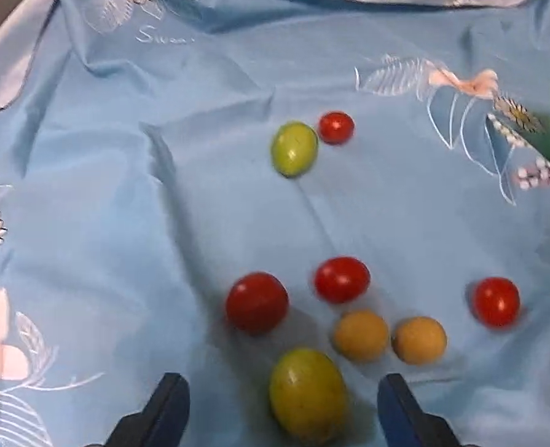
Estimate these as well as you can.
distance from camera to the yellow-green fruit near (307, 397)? 13.7 cm
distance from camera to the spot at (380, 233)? 23.6 cm
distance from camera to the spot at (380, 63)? 40.7 cm
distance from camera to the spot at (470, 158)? 28.9 cm
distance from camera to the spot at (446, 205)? 25.2 cm
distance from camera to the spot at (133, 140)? 26.4 cm
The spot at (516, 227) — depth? 23.5 cm
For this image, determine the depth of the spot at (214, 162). 28.8 cm
